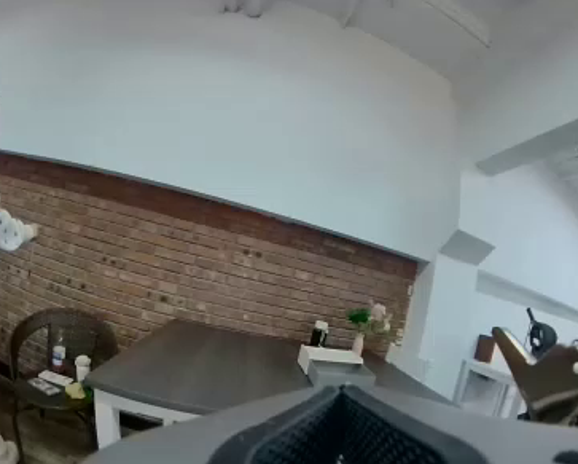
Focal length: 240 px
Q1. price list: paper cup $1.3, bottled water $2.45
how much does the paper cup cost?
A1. $1.3

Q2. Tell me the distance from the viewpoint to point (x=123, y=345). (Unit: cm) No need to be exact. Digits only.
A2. 118

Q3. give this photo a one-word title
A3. workspace

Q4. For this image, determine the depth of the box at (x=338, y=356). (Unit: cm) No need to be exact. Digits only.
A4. 92

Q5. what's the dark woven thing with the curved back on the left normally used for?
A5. it's a chair, so it's for sitting on.

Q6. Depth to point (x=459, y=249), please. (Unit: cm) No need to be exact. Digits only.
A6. 131

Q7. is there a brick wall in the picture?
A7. yes, there is

